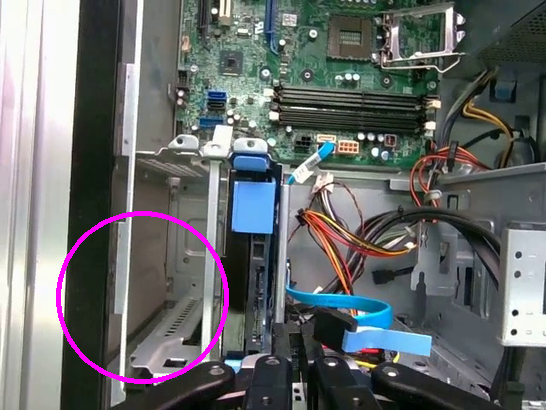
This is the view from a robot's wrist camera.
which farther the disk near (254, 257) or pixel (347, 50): pixel (347, 50)
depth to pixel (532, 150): 33.9 centimetres
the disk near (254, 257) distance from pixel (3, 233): 29.9 centimetres
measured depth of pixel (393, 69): 32.6 centimetres
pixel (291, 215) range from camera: 33.0 centimetres
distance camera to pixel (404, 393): 10.0 centimetres
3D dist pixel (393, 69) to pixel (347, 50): 4.8 centimetres
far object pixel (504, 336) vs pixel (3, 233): pixel (3, 233)
